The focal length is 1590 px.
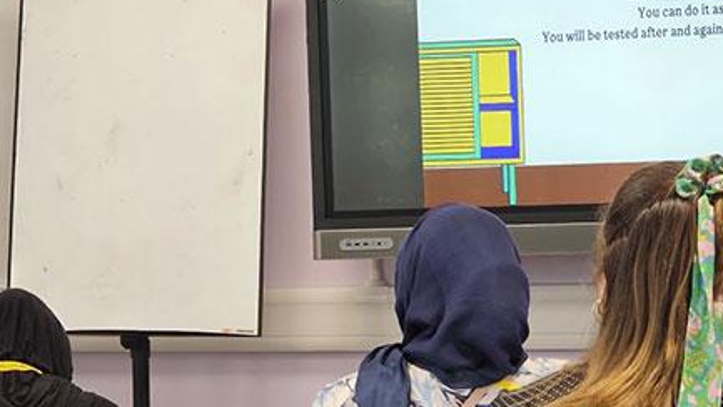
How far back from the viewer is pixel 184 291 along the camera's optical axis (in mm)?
4694

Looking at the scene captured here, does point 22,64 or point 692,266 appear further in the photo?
point 22,64

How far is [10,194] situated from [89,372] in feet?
2.08

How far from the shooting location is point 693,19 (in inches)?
180

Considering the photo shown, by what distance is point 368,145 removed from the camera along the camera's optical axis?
15.4 feet

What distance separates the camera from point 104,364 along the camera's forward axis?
16.7 ft

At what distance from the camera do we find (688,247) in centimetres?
173

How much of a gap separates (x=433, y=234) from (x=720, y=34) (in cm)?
222

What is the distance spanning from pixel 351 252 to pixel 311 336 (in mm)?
384

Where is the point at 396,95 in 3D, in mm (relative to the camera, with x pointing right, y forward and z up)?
(103, 4692, 317)

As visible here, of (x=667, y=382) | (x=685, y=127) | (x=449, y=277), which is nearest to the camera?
(x=667, y=382)

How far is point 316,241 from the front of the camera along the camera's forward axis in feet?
15.4

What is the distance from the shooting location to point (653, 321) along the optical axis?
173cm

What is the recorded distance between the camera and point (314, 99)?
4682 millimetres

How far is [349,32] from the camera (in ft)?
15.4

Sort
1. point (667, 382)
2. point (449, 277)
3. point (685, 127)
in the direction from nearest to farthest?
point (667, 382)
point (449, 277)
point (685, 127)

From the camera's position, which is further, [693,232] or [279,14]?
[279,14]

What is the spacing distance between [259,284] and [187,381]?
1.92ft

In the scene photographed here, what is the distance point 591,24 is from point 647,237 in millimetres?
2947

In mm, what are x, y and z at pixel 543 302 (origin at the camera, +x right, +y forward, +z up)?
(544, 4778, -298)

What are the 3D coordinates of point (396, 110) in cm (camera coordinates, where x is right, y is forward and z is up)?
(10, 470, 27)

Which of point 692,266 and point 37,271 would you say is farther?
point 37,271

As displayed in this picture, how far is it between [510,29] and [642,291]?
2.98 metres
